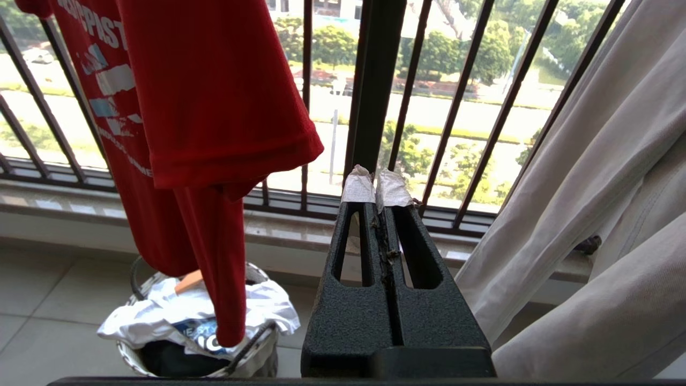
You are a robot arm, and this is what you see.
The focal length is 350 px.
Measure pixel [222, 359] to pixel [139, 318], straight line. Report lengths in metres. 0.234m
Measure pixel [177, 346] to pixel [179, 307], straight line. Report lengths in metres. 0.084m
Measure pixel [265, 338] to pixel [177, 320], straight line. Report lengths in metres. 0.209m
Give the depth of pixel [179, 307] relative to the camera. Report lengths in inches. 32.1in
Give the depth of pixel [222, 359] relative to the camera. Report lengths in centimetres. 76.8cm
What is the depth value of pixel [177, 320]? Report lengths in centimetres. 79.3cm
